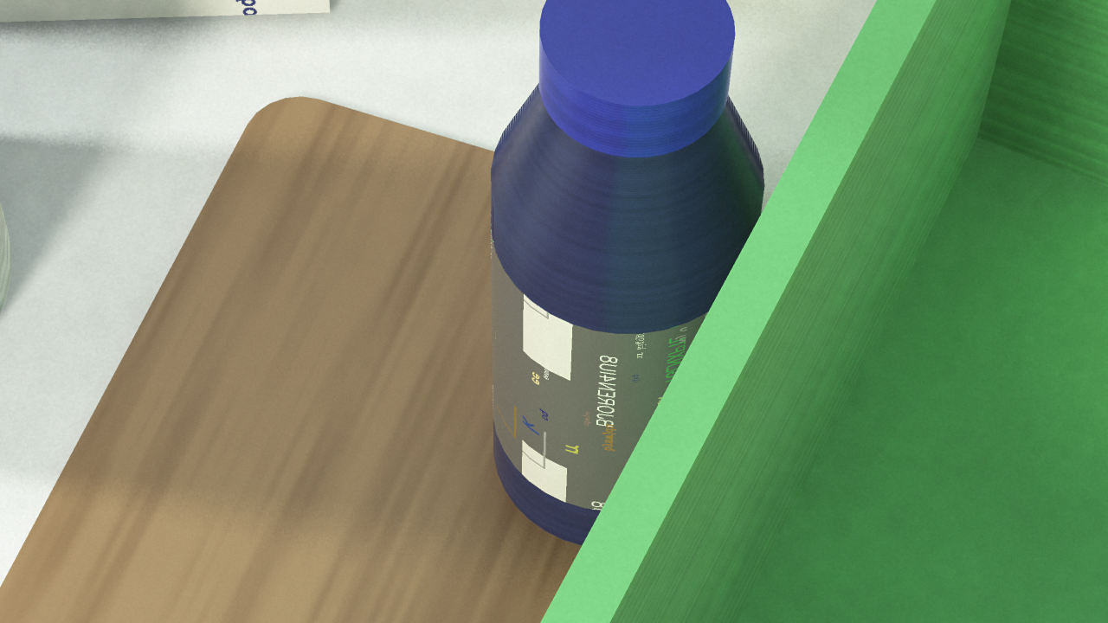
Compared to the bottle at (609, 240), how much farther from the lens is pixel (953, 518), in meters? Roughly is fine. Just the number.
0.08

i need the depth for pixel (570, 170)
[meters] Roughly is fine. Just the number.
0.41

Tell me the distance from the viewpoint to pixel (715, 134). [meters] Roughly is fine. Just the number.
0.41

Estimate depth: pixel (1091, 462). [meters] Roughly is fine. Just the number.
0.50

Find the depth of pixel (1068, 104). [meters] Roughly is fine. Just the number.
0.52

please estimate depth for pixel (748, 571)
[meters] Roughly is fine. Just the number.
0.47

